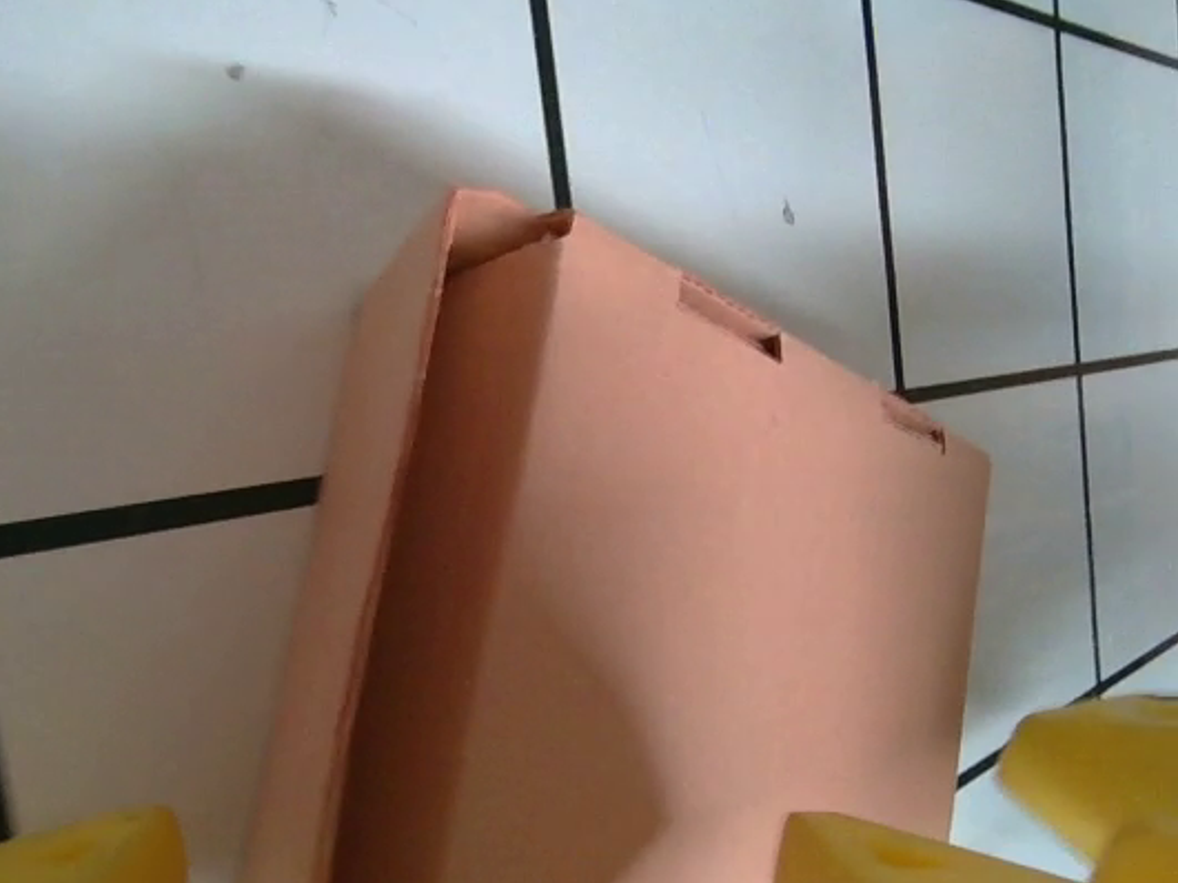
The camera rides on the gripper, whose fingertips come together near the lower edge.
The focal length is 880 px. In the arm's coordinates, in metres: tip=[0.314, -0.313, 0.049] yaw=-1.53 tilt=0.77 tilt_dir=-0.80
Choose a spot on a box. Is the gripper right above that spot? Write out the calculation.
Box: at (648, 662)
Where the gripper would land: (479, 852)
Error right in the image ≈ 0.020 m
Error up in the image ≈ 0.019 m
Image right, in the arm's axes = (cos(yaw), sin(yaw)) = (cos(-1.53), sin(-1.53)) = (0.041, -0.999)
Image up, in the arm's axes = (-sin(yaw), cos(yaw)) = (0.999, 0.041)
Move = error right × image right + error up × image up = 0.020 × (0.041, -0.999) + 0.019 × (0.999, 0.041) = (0.020, -0.019) m
New position = tip + move = (0.314, -0.313) + (0.020, -0.019) = (0.334, -0.332) m
Length of the move = √(0.020² + (-0.019)²) = 0.028 m
Lined up (within 0.02 m)? 0.028 ≥ 0.02, so no
